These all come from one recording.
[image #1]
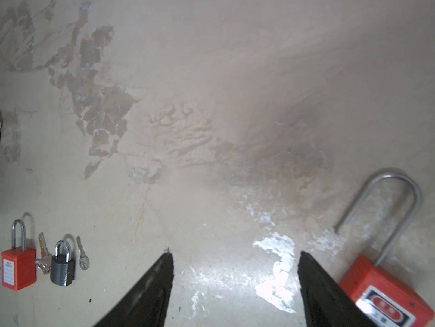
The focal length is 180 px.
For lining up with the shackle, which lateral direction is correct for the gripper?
right

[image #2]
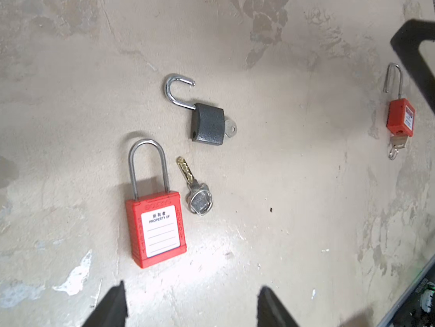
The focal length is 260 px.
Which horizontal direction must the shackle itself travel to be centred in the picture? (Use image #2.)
right

